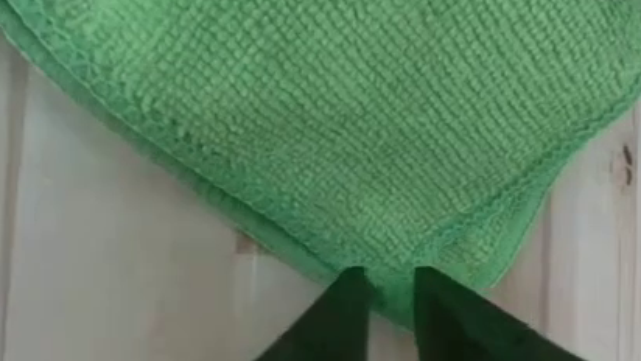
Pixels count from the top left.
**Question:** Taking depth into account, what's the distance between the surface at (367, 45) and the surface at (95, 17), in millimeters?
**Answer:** Around 49 mm.

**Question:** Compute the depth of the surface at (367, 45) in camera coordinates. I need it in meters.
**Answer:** 0.10 m or so.

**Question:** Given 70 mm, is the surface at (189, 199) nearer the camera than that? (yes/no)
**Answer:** no

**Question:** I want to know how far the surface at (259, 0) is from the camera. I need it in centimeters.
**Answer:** Close to 9 cm.

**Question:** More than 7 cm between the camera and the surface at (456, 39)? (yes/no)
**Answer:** yes

